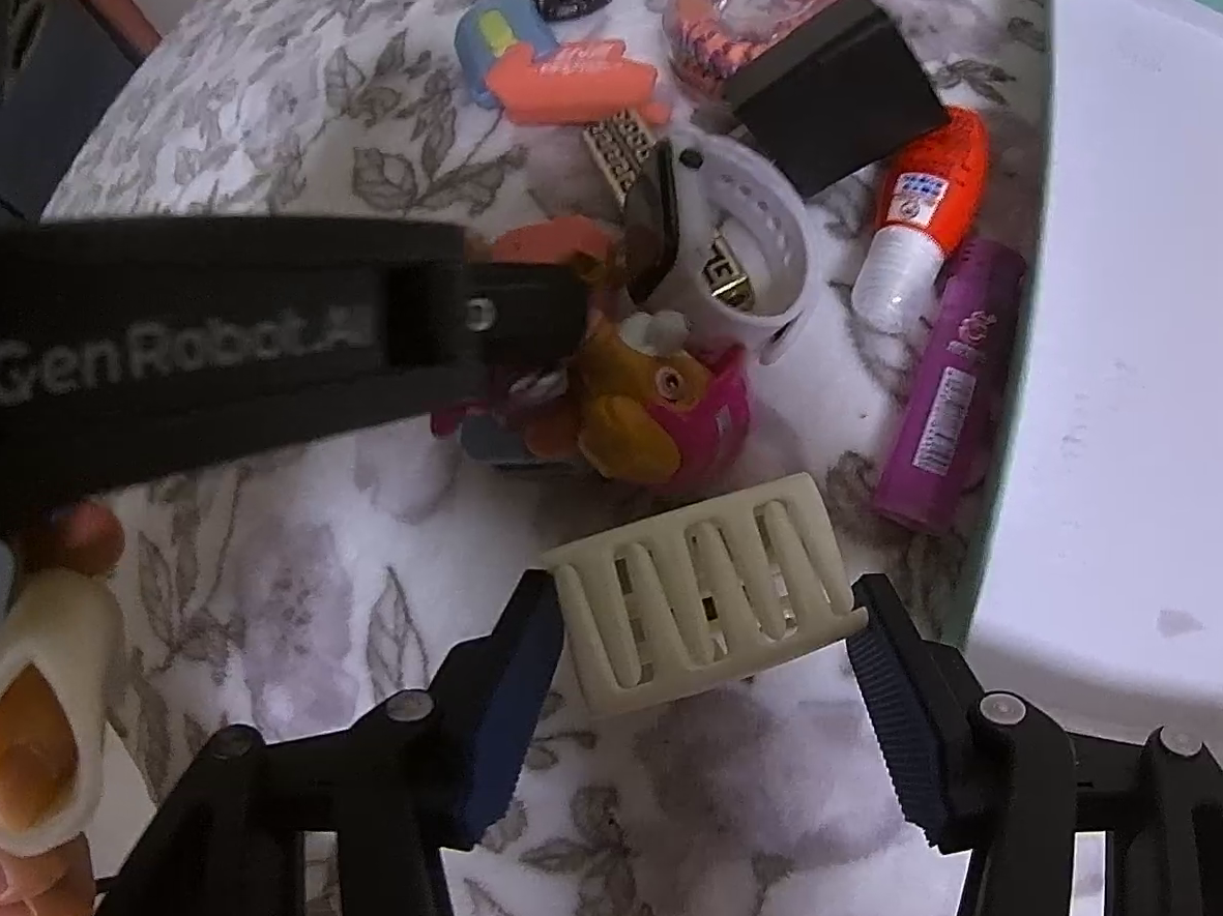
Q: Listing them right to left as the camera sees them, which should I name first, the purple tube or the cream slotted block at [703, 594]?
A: the purple tube
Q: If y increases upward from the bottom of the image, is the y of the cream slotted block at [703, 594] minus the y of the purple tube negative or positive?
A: negative
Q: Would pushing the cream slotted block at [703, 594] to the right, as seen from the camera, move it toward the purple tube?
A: yes
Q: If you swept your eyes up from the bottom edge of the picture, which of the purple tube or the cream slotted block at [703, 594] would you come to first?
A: the cream slotted block
